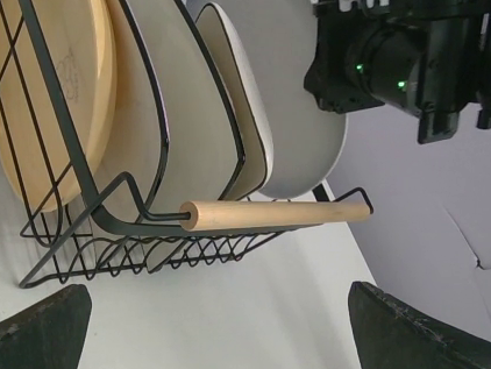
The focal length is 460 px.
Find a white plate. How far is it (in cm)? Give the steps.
Position in the image: (221, 37)
Endpoints: (222, 8), (253, 192)
Span in the image = sqrt((253 - 222)^2 + (192 - 8)^2) = 187 px
Real span: about 14.3 cm
Depth = focal length * real span / span in the image = 460 * 14.3 / 187 = 35.2 cm
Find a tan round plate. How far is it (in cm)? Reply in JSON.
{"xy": [69, 0], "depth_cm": 29.6}
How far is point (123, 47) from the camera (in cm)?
27.9
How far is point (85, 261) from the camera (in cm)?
43.3
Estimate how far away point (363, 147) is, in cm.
93.6
